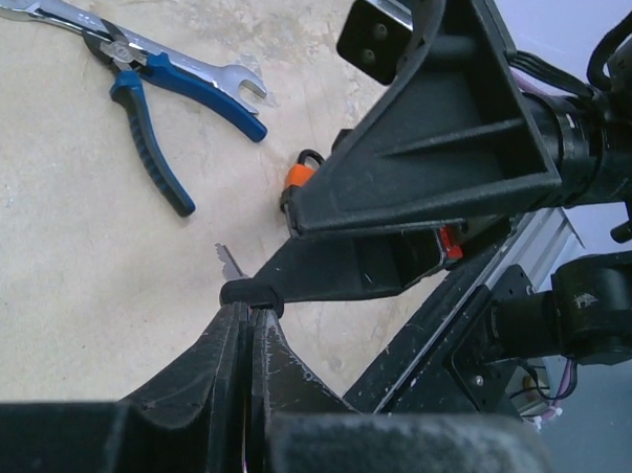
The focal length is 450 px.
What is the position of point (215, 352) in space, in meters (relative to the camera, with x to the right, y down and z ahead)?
(-0.023, 0.026, 0.098)

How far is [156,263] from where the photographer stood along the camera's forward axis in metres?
0.295

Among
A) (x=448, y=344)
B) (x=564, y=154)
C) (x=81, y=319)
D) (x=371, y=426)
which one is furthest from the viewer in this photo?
(x=448, y=344)

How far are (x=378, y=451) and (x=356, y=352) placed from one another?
0.358m

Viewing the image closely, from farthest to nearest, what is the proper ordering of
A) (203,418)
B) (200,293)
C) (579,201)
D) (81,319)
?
(200,293) > (81,319) > (579,201) > (203,418)

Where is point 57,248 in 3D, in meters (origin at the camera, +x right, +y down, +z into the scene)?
(-0.157, 0.007, 0.258)

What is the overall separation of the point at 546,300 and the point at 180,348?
345 millimetres

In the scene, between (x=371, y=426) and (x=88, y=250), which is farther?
(x=88, y=250)

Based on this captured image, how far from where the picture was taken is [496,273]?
544 millimetres

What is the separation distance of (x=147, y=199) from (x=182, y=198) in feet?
0.086

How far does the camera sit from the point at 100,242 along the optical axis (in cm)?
27.6

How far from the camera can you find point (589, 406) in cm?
56.4

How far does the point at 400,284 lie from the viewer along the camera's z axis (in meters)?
0.233

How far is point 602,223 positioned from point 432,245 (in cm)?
59.5

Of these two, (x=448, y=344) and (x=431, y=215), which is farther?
(x=448, y=344)

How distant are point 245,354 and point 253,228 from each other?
0.799ft

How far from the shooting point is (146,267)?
29.0 cm

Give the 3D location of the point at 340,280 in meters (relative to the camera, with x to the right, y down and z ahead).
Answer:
(0.011, 0.022, 0.222)

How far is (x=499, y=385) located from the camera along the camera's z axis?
0.466m

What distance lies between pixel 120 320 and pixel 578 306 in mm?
369

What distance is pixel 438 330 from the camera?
0.452m

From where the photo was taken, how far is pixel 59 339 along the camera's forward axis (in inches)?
9.61

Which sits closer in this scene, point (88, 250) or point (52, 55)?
point (88, 250)
